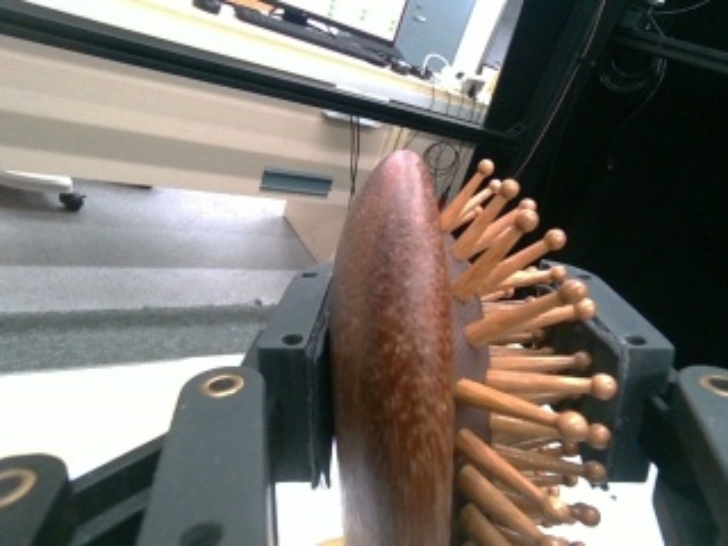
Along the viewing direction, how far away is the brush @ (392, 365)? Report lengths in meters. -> 0.072 meters, roughly.
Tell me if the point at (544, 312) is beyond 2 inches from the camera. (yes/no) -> Yes
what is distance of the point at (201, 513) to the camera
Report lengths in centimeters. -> Somewhere near 5.4 centimeters.
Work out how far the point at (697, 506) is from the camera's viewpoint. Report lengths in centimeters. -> I'd say 6.9 centimeters.
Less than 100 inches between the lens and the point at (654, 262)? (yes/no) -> Yes
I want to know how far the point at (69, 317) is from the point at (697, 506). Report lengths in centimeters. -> The distance is about 139.0 centimeters.
